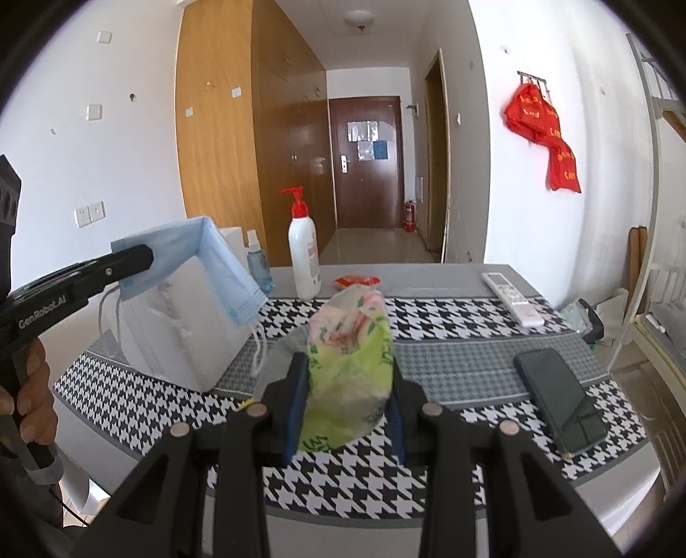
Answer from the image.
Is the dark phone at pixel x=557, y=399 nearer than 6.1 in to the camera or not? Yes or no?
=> no
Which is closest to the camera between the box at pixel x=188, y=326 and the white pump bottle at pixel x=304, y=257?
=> box
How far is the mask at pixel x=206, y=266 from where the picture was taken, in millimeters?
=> 200
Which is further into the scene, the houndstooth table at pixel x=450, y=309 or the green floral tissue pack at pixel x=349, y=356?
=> houndstooth table
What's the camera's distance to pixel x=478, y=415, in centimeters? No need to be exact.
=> 23
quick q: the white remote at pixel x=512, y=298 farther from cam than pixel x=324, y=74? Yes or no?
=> no
